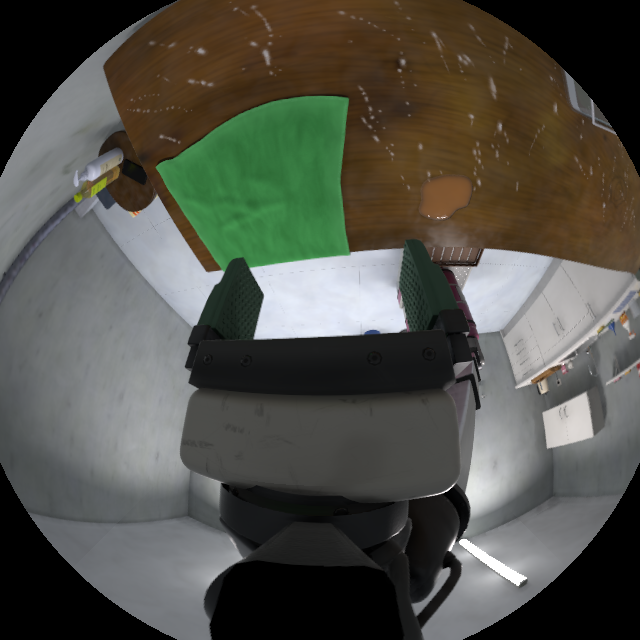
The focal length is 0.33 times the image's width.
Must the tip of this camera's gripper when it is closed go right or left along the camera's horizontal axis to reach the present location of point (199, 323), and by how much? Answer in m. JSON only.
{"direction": "left", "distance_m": 0.063}

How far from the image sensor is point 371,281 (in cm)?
178.1

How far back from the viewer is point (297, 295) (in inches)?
78.00

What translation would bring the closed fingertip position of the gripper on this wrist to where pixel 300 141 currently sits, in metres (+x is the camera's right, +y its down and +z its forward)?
(-0.028, -0.192, 0.070)

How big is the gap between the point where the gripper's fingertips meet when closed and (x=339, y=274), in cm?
165.3

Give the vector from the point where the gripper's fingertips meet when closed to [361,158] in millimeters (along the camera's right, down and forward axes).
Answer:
(51, -180, 89)

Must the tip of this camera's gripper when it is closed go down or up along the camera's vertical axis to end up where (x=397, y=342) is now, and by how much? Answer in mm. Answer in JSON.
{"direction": "down", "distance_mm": 39}

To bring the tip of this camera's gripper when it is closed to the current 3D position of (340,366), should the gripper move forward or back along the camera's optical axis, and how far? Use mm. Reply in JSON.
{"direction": "back", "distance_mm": 64}

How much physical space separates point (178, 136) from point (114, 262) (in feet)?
7.246

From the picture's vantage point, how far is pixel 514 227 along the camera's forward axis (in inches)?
9.77

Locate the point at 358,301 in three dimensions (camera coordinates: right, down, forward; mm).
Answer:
(373, -179, 2015)

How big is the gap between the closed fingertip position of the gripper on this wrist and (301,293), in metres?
1.849

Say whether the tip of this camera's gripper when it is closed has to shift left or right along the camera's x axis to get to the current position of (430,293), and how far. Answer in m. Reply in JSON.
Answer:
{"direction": "right", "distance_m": 0.044}

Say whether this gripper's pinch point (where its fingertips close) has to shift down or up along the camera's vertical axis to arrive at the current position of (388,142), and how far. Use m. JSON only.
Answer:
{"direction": "up", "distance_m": 0.195}

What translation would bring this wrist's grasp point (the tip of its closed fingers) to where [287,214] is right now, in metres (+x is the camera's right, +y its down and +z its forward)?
(-0.053, -0.130, 0.165)

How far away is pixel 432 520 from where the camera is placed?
0.199 feet

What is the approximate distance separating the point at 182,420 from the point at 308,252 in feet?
9.482

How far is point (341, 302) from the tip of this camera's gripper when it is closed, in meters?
1.929

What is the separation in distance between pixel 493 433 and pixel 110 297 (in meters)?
4.406

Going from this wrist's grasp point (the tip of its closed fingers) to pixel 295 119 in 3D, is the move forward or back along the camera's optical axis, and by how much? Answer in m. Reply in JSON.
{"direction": "forward", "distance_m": 0.045}
